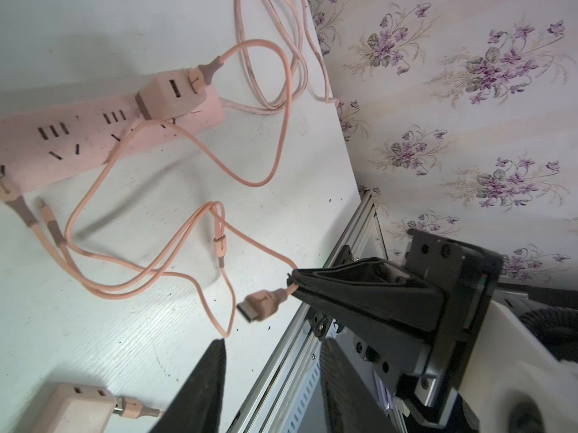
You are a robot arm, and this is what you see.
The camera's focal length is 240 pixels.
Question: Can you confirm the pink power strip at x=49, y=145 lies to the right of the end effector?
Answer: no

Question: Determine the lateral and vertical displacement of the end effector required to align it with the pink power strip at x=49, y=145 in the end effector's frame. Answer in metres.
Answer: 0.155 metres to the left; 0.052 metres up

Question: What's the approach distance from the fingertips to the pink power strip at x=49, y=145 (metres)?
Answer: about 0.107 metres

